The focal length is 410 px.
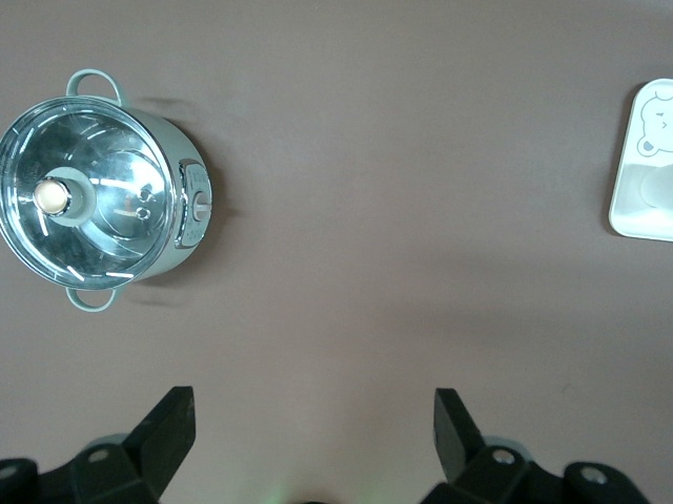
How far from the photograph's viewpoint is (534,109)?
23.02 inches

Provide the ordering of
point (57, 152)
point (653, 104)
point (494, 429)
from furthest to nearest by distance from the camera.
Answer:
point (494, 429) → point (653, 104) → point (57, 152)

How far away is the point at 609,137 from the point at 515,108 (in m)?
0.141

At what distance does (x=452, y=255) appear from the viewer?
0.624 meters

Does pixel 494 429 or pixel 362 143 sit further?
pixel 494 429

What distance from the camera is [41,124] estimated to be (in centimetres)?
50.4

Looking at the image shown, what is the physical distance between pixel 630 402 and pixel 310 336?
1.697ft

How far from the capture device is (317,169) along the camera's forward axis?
617 mm

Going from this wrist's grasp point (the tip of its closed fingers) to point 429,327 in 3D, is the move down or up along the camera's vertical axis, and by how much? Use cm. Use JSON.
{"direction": "down", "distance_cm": 4.9}

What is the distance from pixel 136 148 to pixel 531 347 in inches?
26.02

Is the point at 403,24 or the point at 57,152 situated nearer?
the point at 57,152

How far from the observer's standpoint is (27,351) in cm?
69.3

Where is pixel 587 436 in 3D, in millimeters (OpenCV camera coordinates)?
(399, 291, 652)

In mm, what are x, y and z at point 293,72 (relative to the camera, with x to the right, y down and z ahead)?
(-68, -271, 599)

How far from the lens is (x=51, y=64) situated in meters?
0.618

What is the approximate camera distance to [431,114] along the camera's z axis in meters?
0.595

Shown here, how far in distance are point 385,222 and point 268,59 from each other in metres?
0.297

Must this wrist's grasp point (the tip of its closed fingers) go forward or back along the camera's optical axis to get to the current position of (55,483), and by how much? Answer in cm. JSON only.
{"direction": "back", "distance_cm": 6.0}

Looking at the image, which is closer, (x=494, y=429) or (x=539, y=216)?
(x=539, y=216)

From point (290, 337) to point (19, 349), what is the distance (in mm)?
473

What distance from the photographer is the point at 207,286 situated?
65.6 centimetres

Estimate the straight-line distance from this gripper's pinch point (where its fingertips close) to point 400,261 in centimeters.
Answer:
48.0

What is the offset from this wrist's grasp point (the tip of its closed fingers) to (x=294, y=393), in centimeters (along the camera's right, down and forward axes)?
(-6.4, 16.4, 51.0)

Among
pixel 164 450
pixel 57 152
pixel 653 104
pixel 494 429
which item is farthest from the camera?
pixel 494 429

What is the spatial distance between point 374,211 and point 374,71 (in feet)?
0.667

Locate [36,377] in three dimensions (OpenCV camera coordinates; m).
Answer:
(-0.526, 0.210, 0.700)

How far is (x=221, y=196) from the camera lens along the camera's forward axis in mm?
633
